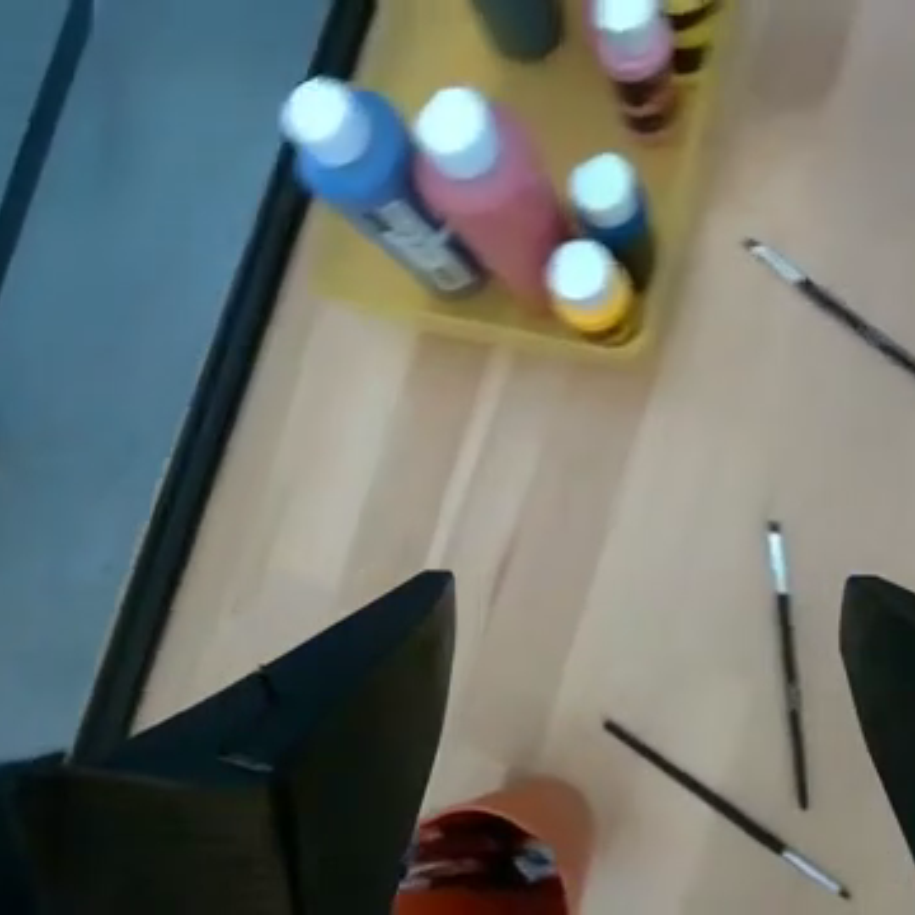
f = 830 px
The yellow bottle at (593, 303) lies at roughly 365 mm from the camera.
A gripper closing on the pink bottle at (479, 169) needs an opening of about 45 mm.
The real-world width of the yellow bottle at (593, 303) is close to 36 mm.
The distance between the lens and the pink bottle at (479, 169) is 322 mm.
